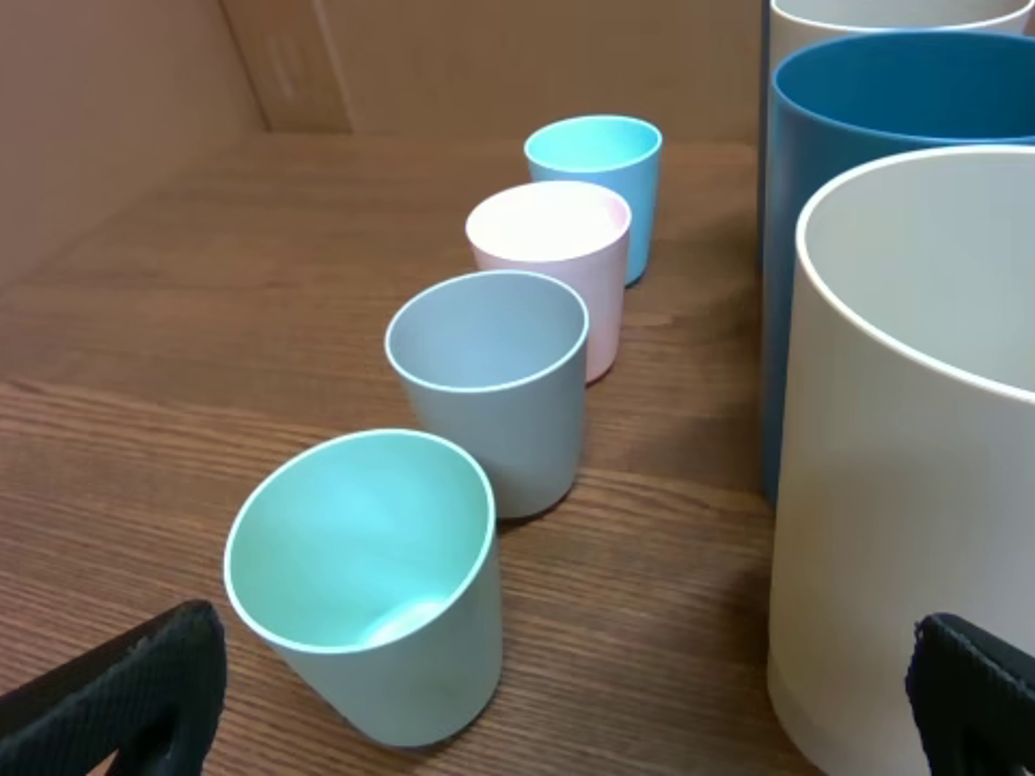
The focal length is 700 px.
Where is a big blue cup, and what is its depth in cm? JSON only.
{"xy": [885, 93], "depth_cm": 23.1}
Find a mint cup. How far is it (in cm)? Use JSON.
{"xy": [363, 559], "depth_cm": 24.2}
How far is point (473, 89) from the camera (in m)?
0.613
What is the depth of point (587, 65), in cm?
57.3
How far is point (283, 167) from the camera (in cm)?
62.1
